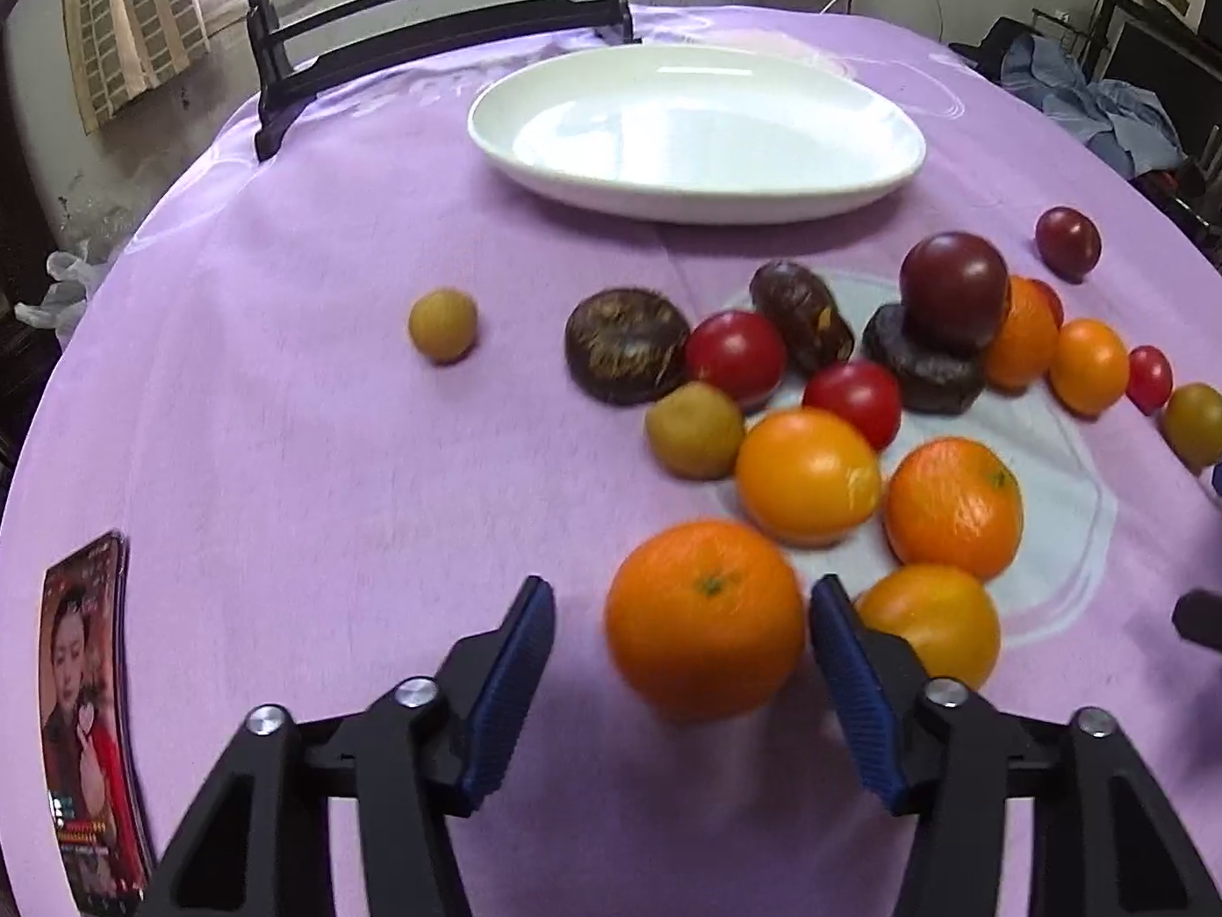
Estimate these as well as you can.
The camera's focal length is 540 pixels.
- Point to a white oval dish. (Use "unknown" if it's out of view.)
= x=691, y=206
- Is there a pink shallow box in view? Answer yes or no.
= No
